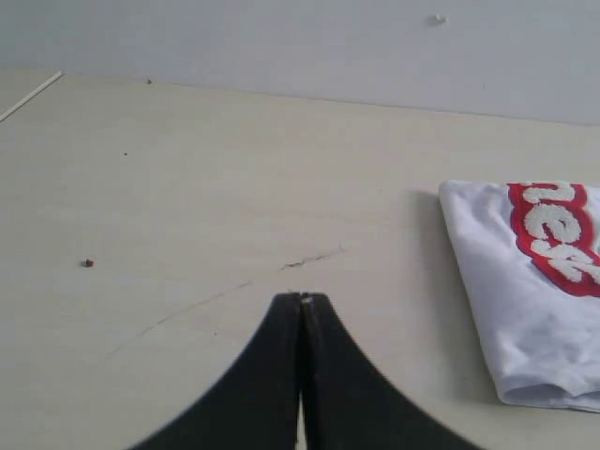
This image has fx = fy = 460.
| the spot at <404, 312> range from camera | 338 mm |
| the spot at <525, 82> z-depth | 581 mm |
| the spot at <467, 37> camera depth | 561 mm |
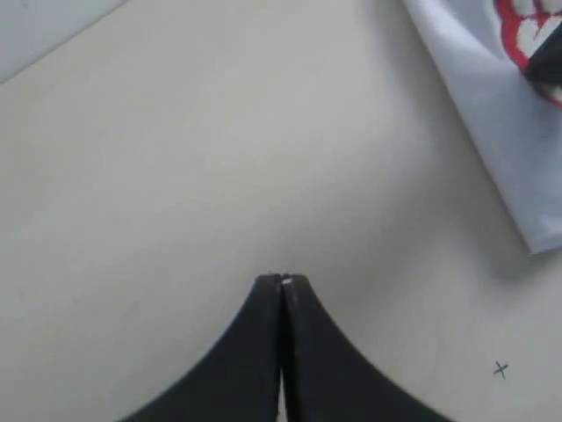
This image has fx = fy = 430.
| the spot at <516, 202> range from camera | 258 mm |
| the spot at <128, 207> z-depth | 292 mm |
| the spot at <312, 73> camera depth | 311 mm |
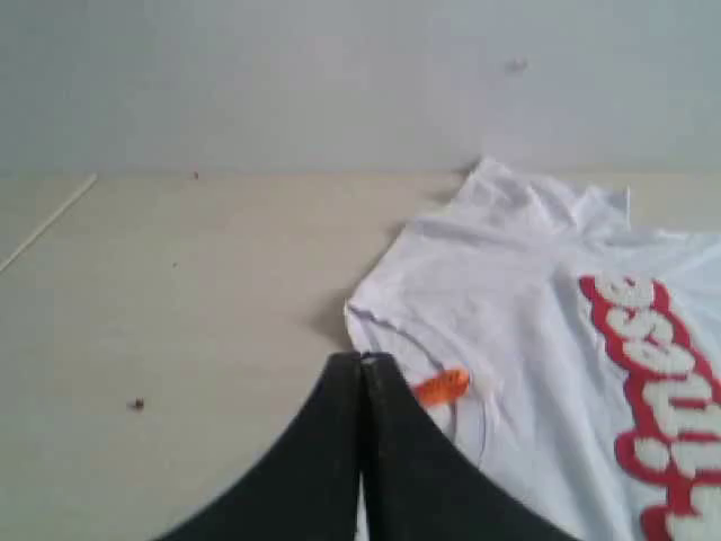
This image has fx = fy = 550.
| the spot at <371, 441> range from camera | 91 mm |
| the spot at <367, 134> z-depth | 640 mm |
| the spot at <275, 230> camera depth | 574 mm |
